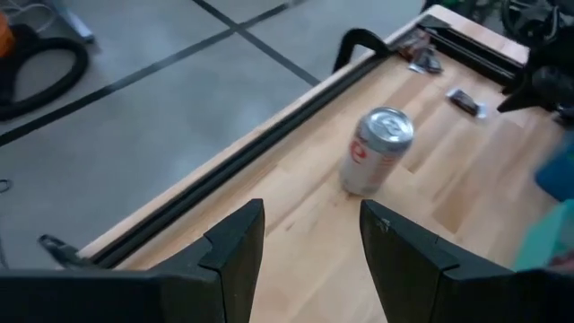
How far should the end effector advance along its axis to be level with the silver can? 8.6 inches
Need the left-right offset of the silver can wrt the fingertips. 3.5 inches right
